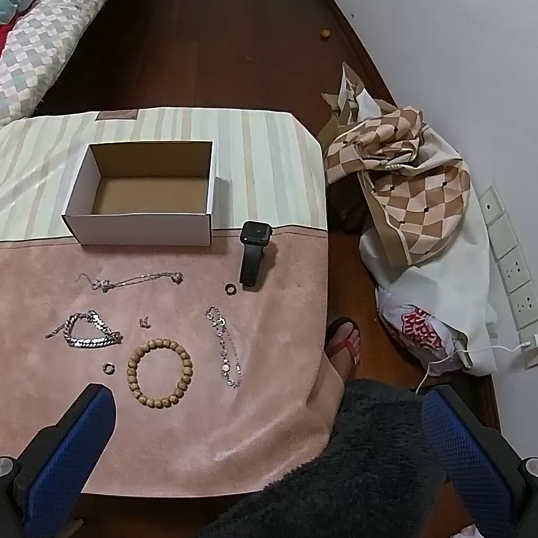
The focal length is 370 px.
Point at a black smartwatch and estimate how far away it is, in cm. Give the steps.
Pixel: (255, 236)
Opposite edges: (242, 284), (259, 222)
Span in pixels = √((259 − 242)² + (284 − 222)²) = 64 px
True span ≈ 7.7 cm
Distance = focal length × true span / span in pixels = 370 × 7.7 / 64 = 44.5 cm
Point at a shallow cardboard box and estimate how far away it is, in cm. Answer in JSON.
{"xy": [145, 192], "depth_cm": 49.0}
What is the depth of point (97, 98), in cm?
120.3
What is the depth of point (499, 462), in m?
0.067
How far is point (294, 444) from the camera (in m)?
0.374
